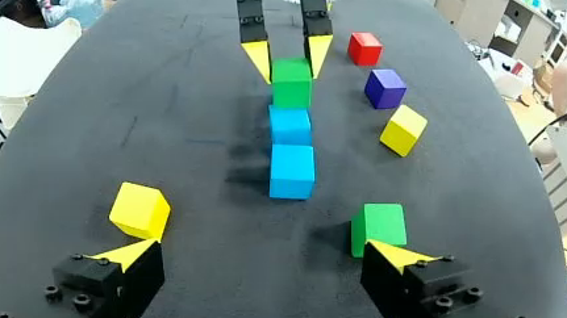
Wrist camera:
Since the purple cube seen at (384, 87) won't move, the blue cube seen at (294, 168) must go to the right in the image to meet it.
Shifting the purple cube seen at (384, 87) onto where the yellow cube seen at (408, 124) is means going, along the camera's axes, 0.9 cm to the right, 3.8 cm down and 2.9 cm back.
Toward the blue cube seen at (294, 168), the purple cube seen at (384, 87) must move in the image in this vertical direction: down.
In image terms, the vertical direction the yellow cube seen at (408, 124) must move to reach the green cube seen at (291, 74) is up.
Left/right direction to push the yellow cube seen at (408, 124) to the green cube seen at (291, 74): left.
